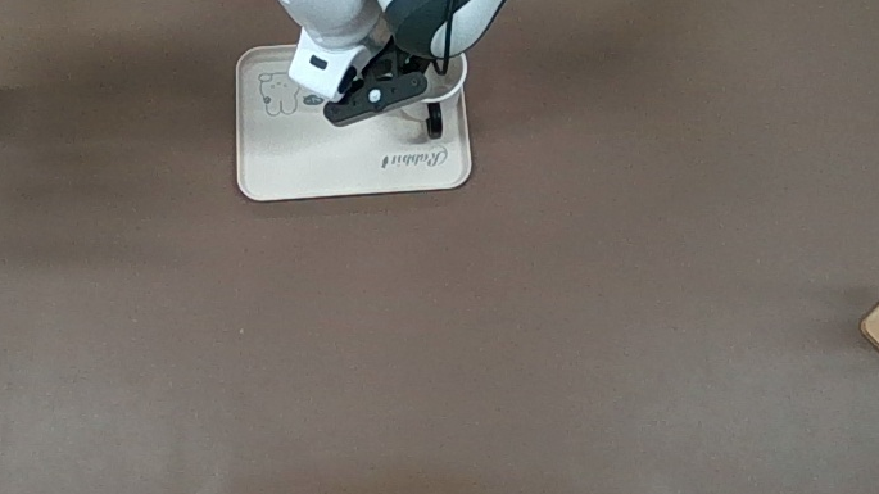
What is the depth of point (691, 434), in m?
0.99
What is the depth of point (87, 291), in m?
1.06
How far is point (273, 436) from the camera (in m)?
1.00
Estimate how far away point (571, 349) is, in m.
1.03
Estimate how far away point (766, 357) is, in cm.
101.7
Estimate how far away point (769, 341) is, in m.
1.03
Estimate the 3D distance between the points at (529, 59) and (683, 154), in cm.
23.7
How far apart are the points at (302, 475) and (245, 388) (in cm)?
12.1
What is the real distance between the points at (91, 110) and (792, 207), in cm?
93.1
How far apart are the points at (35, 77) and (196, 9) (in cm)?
24.2
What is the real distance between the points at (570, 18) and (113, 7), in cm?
64.8
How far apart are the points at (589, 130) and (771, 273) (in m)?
0.28
